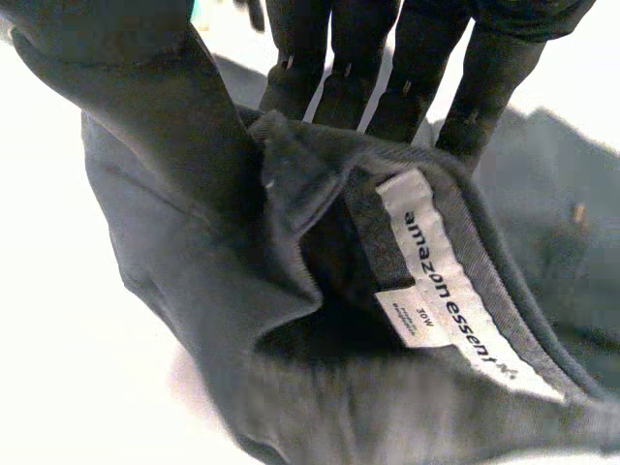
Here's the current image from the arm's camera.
(1) What distance separates the spot at (x=78, y=211) from the camera, in meters?
Solution: About 0.340 m.
(2) Work out whether the spot at (x=185, y=401) or the spot at (x=39, y=187) is the more distant one.
Solution: The spot at (x=39, y=187).
(3) Depth of the spot at (x=568, y=85) from the viewer, in meters?
Solution: About 0.612 m.
